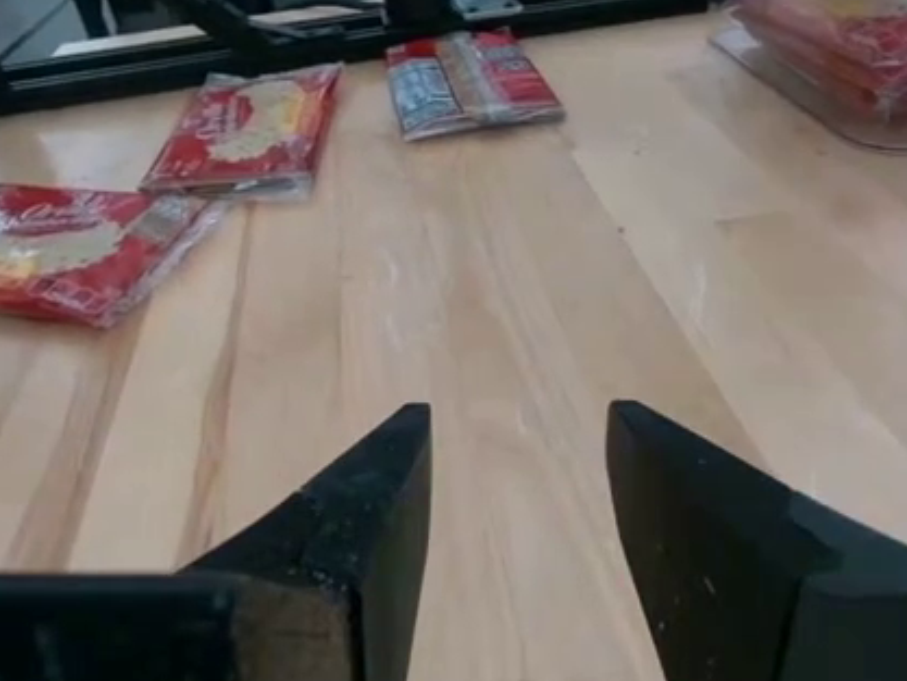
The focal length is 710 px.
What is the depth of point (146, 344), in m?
0.31
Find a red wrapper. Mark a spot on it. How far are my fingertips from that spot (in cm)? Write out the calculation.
Where the fingertips would meet: pixel (518, 428), depth ≈ 10.9 cm
Red wrapper: pixel (468, 85), depth ≈ 47.4 cm
Forward = object depth - fingertip depth = 47.4 - 10.9 = 36.5 cm
Right of the fingertips ≈ 0.2 cm
Down from the fingertips ≈ -16.8 cm
Distance = √(forward² + right² + down²) = √(36.5² + 0.2² + (-16.8)²) = 40.2 cm
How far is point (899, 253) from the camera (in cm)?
30.9
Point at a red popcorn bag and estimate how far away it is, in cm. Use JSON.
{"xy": [51, 253], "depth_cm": 35.1}
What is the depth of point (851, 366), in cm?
26.1
